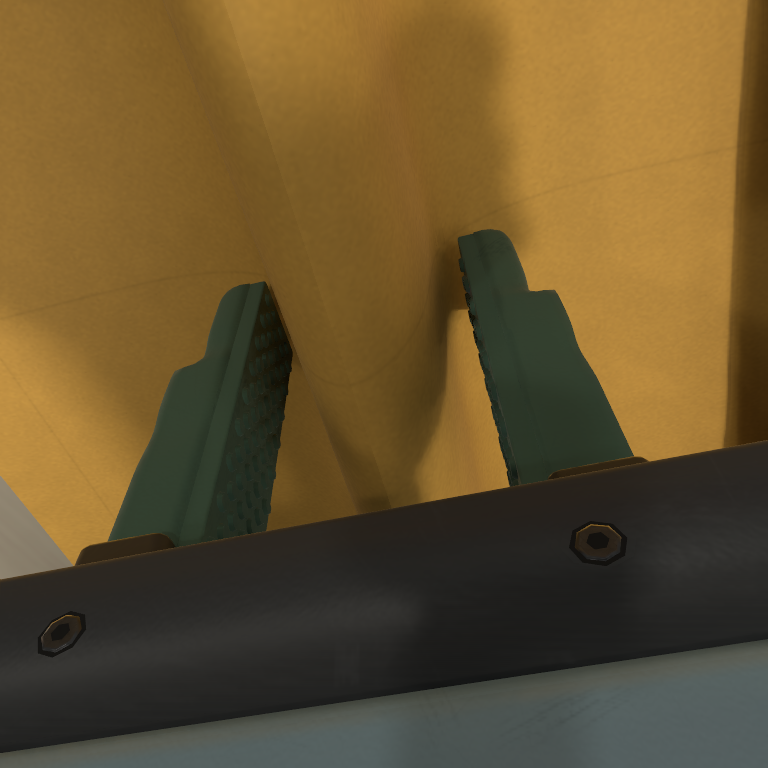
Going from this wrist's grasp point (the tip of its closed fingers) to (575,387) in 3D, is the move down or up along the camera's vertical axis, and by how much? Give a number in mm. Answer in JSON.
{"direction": "down", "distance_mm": 20}

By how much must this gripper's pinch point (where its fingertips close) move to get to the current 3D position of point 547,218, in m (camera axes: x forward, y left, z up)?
(0.004, -0.040, 0.018)

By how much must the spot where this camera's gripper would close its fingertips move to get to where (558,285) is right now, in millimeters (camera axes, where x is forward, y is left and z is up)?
(15, -45, 5)

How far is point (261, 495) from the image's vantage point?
115mm

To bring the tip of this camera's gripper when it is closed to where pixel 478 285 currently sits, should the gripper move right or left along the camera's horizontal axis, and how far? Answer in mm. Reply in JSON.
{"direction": "right", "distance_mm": 20}

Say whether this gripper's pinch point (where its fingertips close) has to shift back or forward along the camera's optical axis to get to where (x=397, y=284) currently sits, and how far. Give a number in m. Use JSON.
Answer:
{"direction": "back", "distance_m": 0.041}

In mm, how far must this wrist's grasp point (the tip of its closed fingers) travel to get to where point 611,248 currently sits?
59

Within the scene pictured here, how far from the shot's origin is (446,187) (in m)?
0.139

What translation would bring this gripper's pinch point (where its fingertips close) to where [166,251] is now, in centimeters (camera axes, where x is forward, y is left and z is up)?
(0.7, 4.8, 1.2)

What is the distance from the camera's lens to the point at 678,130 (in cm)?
14.6

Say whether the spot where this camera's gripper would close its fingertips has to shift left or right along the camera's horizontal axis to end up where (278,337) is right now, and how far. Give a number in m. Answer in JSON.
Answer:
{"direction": "left", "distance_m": 0.020}

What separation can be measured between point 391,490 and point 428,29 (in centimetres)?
8.4

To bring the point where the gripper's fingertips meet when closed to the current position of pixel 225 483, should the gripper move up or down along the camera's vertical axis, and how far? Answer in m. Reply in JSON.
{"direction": "down", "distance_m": 0.034}

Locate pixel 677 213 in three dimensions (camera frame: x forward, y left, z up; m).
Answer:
(0.158, -0.068, 0.039)

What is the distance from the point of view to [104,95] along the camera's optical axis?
0.453 ft

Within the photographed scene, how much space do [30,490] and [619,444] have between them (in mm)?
183

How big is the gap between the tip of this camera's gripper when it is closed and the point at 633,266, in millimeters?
66

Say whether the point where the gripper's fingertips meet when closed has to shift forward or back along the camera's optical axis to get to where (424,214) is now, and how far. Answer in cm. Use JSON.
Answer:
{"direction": "back", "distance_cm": 2.0}

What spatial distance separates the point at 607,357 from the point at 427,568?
0.440 feet

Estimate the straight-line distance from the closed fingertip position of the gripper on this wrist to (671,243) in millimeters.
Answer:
73
